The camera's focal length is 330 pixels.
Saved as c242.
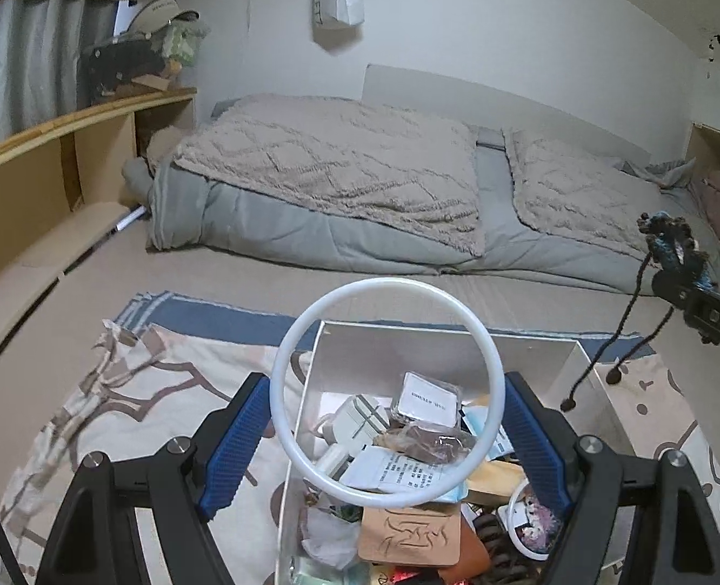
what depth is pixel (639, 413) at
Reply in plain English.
35.3 cm or so.
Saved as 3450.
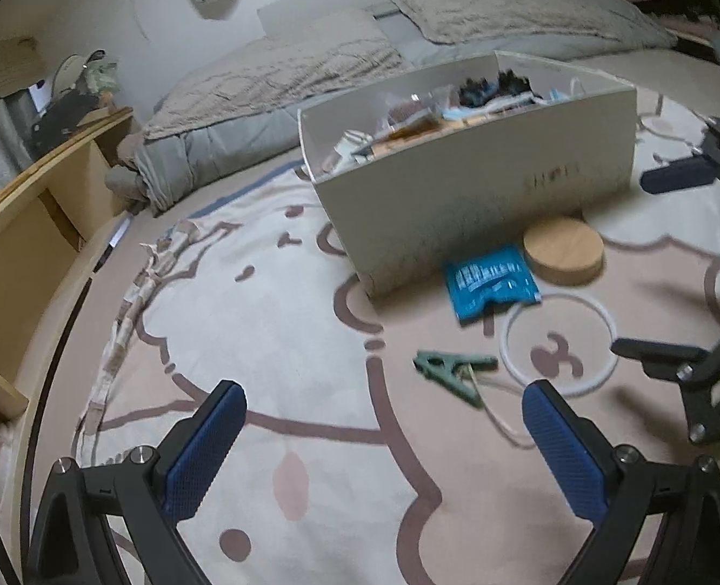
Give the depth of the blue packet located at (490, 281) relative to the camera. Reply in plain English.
Looks like 21.7 cm.
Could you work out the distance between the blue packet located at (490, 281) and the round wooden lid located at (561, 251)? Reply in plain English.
Roughly 6.1 cm.
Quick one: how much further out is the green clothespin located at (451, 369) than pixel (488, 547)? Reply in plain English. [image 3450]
Looks like 7.2 cm.
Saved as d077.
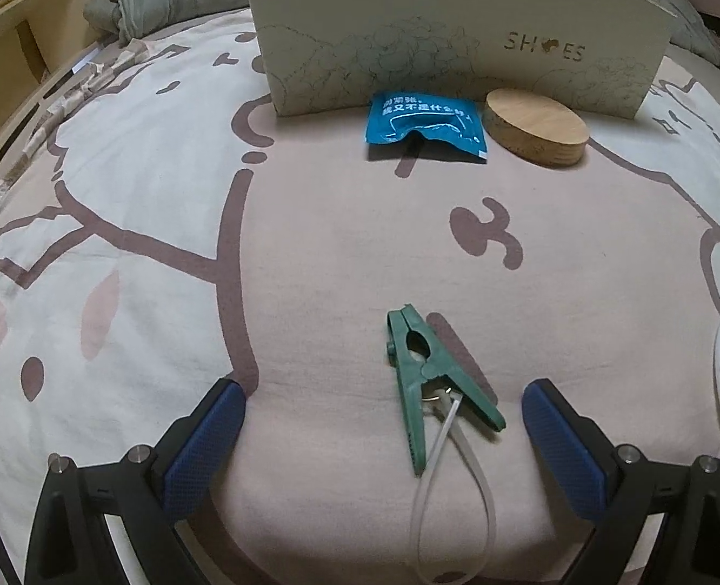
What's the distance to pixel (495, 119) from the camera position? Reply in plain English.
Depth: 15.0 cm.
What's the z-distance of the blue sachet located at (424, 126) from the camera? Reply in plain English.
Around 14.9 cm.
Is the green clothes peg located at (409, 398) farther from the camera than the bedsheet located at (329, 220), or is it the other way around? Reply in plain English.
The bedsheet, it's more distant.
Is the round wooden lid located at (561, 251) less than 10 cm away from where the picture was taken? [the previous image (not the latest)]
nope
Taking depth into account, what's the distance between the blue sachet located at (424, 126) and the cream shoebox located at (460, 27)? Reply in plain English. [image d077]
The distance is about 7.3 cm.
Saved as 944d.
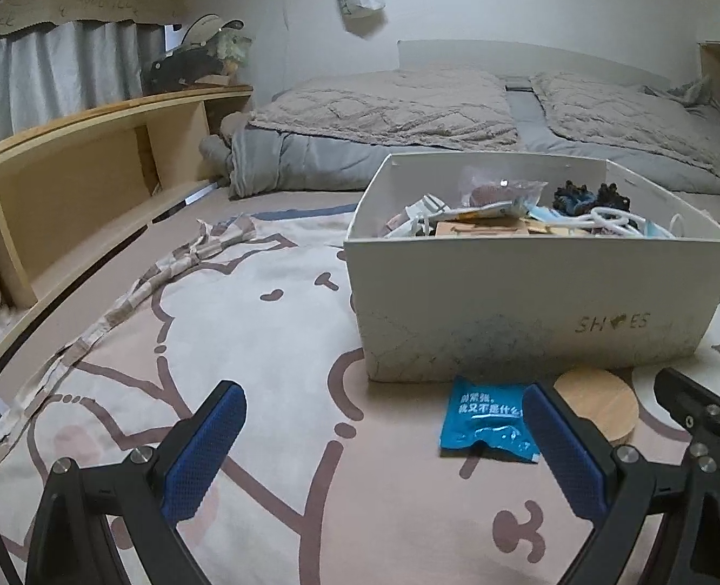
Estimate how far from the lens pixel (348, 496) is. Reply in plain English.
It's about 15.8 cm away.
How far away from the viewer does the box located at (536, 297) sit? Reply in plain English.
That's 17.5 cm.
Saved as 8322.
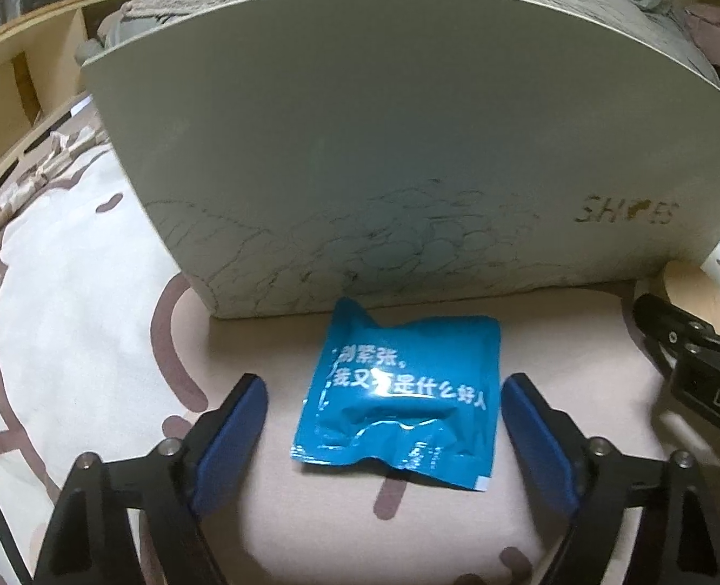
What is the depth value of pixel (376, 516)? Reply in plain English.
Looks like 7.2 cm.
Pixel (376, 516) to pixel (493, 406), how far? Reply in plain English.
About 4.4 cm, straight-line.
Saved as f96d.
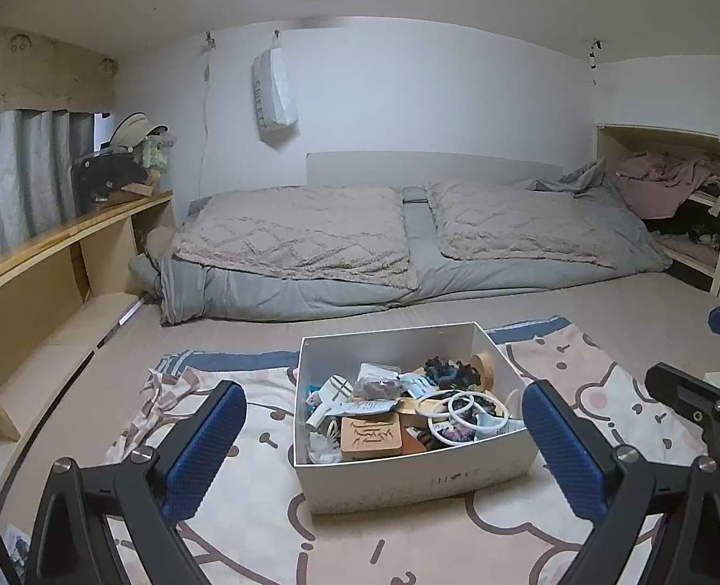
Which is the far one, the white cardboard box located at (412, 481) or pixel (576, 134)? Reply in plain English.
Pixel (576, 134) is farther.
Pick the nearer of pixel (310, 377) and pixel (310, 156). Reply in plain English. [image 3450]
I'd say pixel (310, 377).
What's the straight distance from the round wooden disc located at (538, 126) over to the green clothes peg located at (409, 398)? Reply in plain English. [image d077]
Around 15.2 cm, point to point.
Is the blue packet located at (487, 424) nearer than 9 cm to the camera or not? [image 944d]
nope
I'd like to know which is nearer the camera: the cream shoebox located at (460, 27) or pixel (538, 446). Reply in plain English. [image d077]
It's pixel (538, 446).
